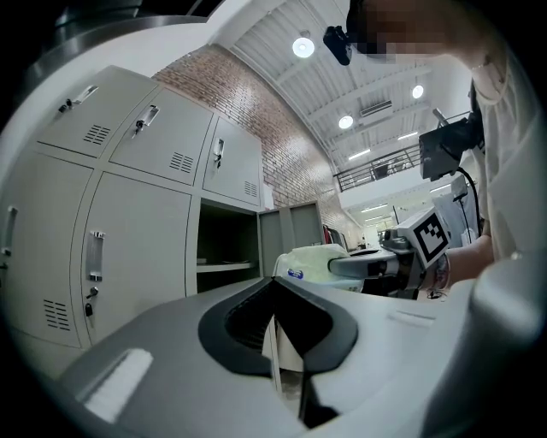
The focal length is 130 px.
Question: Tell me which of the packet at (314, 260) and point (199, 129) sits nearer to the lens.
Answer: That's the packet at (314, 260).

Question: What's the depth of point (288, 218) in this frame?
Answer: Estimated at 503 millimetres.

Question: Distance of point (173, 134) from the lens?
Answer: Somewhere near 325 millimetres.

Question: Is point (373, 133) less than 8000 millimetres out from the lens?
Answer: yes

